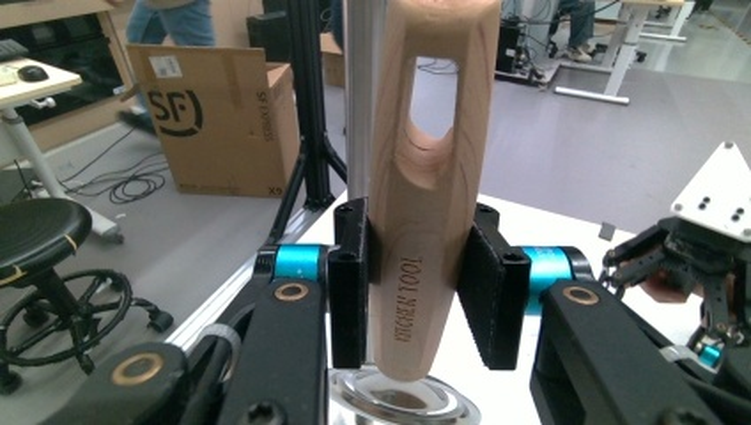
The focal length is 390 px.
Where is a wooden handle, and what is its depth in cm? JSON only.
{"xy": [425, 169], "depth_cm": 8.4}
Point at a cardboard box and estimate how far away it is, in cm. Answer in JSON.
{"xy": [220, 101], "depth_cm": 149.2}
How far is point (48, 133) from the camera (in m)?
2.058
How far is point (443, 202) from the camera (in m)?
0.083
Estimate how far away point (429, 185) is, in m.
0.082
